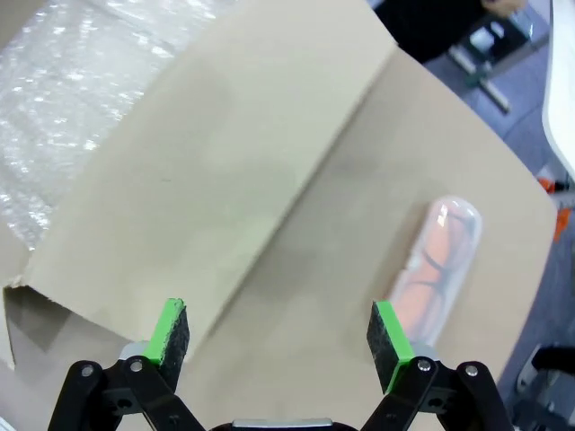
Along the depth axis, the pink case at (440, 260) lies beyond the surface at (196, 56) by 12.5 centimeters.
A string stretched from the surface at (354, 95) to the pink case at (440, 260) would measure 18.4 centimeters.
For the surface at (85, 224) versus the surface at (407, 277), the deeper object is the surface at (407, 277).
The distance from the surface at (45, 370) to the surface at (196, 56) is 30.8 centimeters.
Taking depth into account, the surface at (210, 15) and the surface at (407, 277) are 31.0 centimeters apart.
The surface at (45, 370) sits 22.6 centimeters from the camera.
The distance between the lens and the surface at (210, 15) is 25.2 centimeters.
